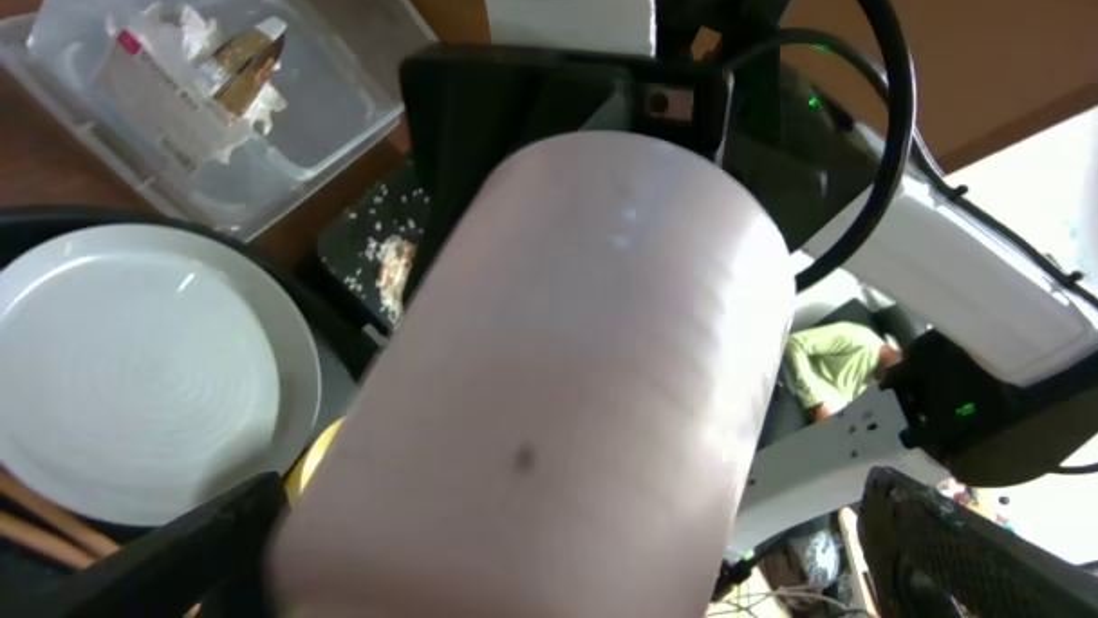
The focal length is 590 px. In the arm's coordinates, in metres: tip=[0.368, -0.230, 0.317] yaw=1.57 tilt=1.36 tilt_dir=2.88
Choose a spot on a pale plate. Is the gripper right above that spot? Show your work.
Pale plate: pixel (163, 374)
Where the gripper would land: below the picture
Gap right in the picture ≈ -0.012 m
Gap up in the picture ≈ 0.172 m
Picture right, in the arm's axes = (cos(yaw), sin(yaw)) = (cos(1.57), sin(1.57)) = (0.001, 1.000)
Picture up, in the arm's axes = (-sin(yaw), cos(yaw)) = (-1.000, 0.001)
Move = gap right × picture right + gap up × picture up = -0.012 × (0.001, 1.000) + 0.172 × (-1.000, 0.001) = (-0.172, -0.012) m
Target = tip + move = (0.368, -0.230) + (-0.172, -0.012) = (0.196, -0.242) m
Distance to move = √((-0.172)² + (-0.012)²) = 0.172 m
Lined up (within 0.02 m)? 0.172 ≥ 0.02, so no
